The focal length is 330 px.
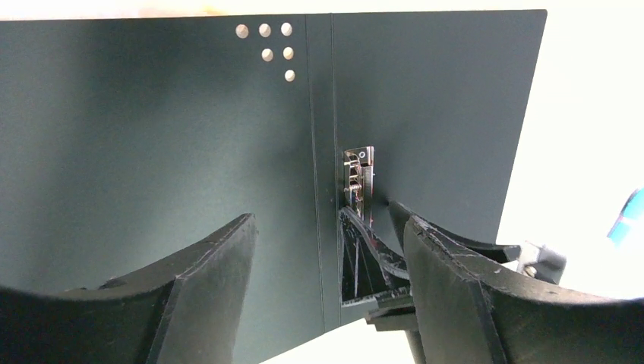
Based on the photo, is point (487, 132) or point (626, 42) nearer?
point (487, 132)

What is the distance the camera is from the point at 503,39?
0.31m

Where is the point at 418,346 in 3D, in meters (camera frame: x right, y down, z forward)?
(0.062, 0.113, 0.223)

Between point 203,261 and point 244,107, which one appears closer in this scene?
point 203,261

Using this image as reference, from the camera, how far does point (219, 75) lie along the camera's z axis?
8.40 inches

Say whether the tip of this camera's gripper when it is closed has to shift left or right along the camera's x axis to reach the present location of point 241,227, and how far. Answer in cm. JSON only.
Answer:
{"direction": "left", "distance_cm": 3.3}

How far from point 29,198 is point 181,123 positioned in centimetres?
9.6

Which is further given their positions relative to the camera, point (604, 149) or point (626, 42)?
point (604, 149)

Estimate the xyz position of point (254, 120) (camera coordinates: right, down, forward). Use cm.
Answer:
(-5.2, -4.4, 23.4)

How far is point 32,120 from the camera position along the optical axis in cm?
18.0

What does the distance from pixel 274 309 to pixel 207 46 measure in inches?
9.20

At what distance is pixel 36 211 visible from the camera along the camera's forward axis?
0.20 metres

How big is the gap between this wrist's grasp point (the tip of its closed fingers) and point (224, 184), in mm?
122

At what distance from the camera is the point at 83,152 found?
196mm

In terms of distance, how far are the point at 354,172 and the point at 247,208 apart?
0.319 feet

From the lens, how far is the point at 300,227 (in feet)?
0.94

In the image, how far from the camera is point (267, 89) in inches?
9.07

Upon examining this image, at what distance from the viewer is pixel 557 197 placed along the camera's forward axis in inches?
18.34

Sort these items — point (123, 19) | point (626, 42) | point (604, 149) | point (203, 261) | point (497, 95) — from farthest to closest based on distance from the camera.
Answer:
point (604, 149) → point (626, 42) → point (497, 95) → point (123, 19) → point (203, 261)

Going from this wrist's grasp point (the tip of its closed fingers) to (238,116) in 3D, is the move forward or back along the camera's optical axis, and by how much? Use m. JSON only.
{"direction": "forward", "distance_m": 0.079}

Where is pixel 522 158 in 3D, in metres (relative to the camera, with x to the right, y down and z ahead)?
(0.236, -0.029, 0.393)

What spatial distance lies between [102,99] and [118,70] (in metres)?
0.02

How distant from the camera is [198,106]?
0.21 metres

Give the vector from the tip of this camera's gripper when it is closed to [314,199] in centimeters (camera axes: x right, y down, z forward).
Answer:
(-1.2, -0.5, 13.3)

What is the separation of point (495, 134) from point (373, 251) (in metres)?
0.22

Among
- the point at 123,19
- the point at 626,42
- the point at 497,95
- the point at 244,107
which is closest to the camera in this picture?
the point at 123,19
